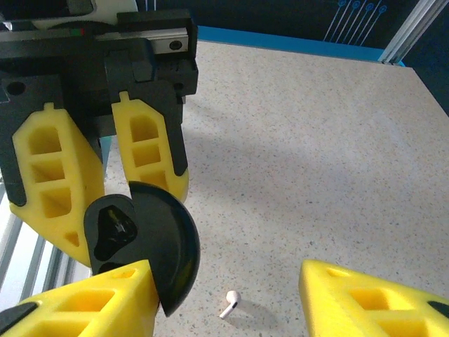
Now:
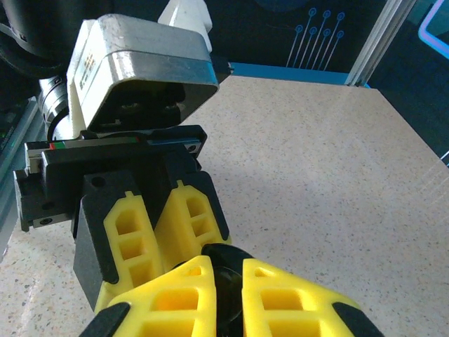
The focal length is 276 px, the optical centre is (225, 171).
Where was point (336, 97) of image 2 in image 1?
[372, 76]
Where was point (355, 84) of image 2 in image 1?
[389, 61]
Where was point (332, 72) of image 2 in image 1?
[367, 48]
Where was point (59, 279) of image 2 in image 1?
hidden
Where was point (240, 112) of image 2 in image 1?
[283, 90]
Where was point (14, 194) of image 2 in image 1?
hidden
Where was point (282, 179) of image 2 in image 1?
[323, 157]
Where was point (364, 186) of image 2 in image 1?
[395, 166]
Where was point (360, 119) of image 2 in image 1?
[394, 99]
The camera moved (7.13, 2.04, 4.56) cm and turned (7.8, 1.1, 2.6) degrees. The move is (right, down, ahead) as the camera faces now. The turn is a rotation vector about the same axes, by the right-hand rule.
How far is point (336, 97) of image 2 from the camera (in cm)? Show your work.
Same point in image 1: (372, 76)
Lens distortion: small
With the camera's turn undone = (372, 76) rotated by (-7.8, -1.1, -2.6) degrees = (357, 111)
Parallax in x = 357 - 336 = 21 px
Pixels from centre = 357 - 225 = 132 px
Depth = (focal length × move right - pixels from centre × move ahead) / parallax = (276 × 7.13 - 132 × 4.56) / 21 = (1967.88 - 601.92) / 21 = 1365.96 / 21 = 65.0 cm
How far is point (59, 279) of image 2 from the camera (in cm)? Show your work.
Same point in image 1: hidden, so can't triangulate
Estimated depth ≈ 27.8 cm
